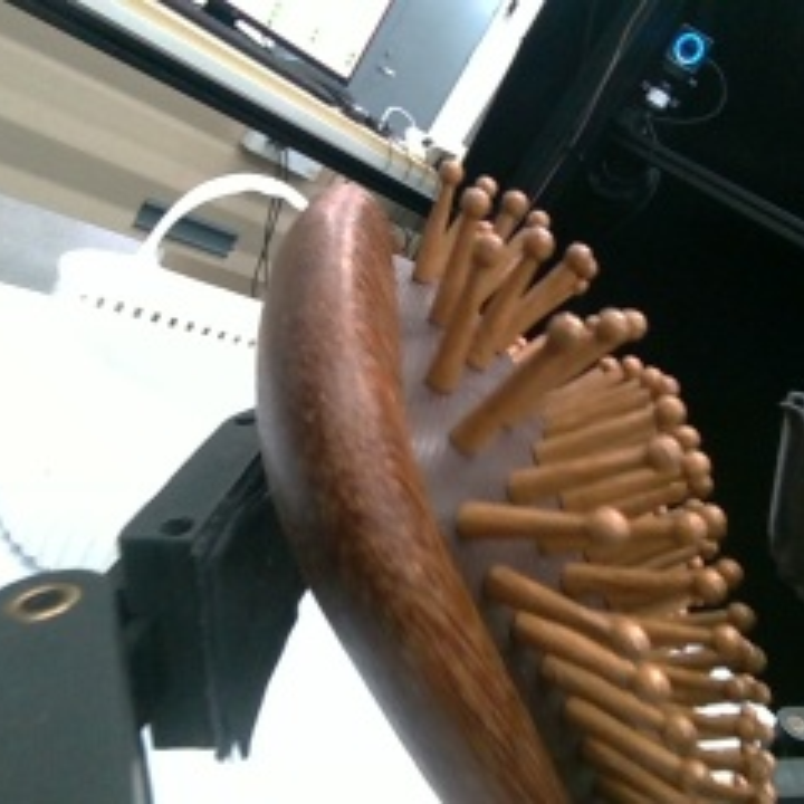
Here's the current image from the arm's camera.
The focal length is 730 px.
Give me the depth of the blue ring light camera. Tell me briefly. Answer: Estimated at 146.9 cm.
